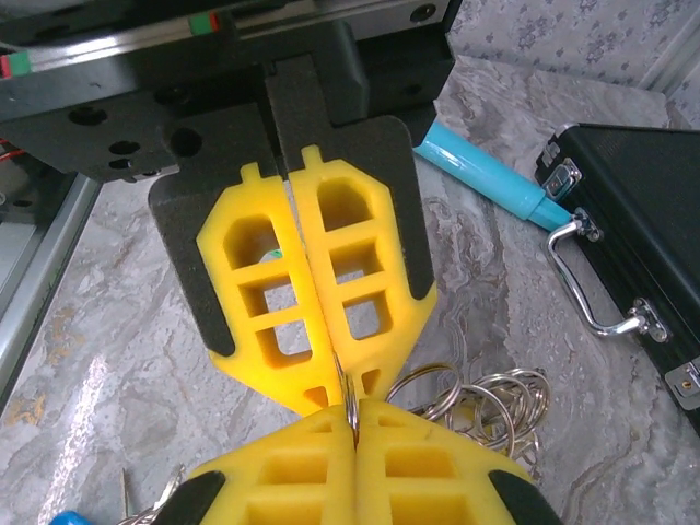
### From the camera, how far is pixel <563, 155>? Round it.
approx. 0.40 m

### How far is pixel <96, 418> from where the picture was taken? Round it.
approx. 0.23 m

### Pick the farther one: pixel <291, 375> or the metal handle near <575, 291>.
the metal handle near <575, 291>

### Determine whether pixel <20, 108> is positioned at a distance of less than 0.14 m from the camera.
yes

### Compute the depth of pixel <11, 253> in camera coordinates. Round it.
approx. 0.28 m

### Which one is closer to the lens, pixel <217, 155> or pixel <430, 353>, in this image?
pixel <217, 155>

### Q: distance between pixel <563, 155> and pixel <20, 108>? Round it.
approx. 0.42 m

